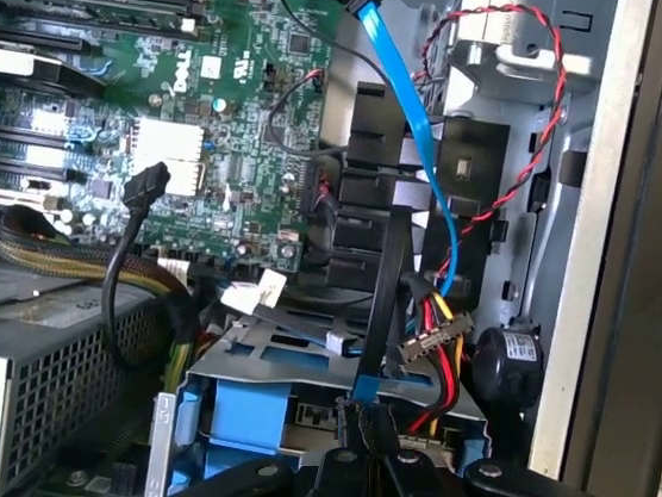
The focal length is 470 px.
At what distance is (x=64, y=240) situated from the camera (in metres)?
0.264

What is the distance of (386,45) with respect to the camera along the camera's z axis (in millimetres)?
177

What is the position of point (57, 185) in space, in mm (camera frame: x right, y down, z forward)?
(-178, -41, 302)

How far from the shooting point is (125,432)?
222 mm

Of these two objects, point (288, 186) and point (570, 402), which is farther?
point (288, 186)

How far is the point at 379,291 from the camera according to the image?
0.515 feet

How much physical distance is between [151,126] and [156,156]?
0.019 metres

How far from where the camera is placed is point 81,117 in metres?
0.299

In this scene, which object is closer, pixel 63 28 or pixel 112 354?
pixel 112 354

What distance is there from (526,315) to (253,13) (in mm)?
239

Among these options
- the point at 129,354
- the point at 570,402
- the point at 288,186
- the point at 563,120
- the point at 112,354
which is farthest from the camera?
the point at 288,186

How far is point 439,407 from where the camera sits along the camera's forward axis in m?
0.146

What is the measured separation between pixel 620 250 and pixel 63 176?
30.6 centimetres

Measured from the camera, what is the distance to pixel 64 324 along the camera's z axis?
0.676 feet

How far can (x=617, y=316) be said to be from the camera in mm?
150

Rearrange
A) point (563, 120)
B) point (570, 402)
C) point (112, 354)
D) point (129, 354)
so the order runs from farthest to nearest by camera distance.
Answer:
point (129, 354) > point (112, 354) > point (563, 120) > point (570, 402)

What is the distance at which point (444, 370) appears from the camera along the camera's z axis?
139 mm

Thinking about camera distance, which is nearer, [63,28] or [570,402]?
[570,402]

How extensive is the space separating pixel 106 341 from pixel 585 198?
21.2 centimetres

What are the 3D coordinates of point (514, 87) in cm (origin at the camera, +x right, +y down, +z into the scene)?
(7.6, -6.6, 19.2)

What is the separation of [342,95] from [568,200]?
6.87 inches

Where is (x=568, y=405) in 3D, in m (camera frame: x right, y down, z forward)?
(0.078, 0.051, 0.153)

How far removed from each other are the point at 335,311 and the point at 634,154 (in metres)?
0.157
